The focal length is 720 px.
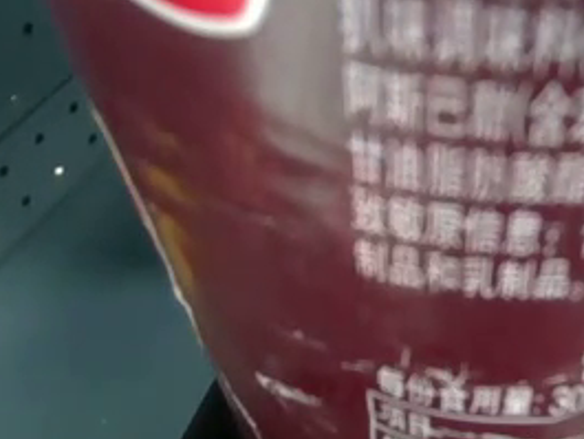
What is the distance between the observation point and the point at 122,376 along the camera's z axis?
13.54 inches

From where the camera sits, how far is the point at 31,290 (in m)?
0.366

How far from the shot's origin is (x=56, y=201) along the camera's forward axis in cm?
38.7

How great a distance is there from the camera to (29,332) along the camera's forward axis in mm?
355

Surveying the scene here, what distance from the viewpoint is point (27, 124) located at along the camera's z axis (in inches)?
14.42

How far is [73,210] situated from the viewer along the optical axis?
38.7cm
